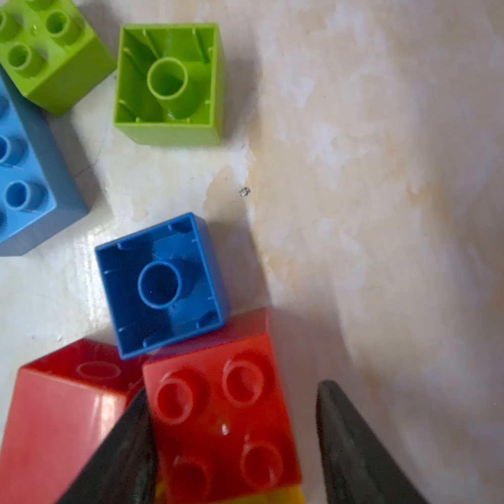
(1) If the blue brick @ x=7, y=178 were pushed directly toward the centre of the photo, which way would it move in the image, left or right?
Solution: Right
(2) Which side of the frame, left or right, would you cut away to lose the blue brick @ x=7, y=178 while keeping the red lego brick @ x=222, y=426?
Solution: Left
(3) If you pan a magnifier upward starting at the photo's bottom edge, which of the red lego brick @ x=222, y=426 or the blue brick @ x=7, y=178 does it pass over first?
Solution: The red lego brick
